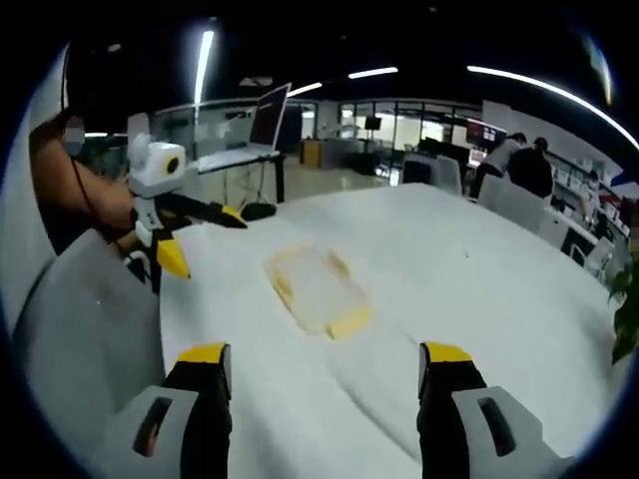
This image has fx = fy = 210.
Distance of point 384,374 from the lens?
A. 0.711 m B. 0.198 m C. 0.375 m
B
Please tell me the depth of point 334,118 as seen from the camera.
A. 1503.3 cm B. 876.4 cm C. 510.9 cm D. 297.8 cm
C
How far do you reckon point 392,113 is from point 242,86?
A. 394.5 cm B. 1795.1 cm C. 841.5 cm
A
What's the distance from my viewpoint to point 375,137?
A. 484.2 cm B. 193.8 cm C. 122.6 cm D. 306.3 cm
A
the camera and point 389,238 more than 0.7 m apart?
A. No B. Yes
A
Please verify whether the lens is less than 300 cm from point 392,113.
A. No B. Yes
A
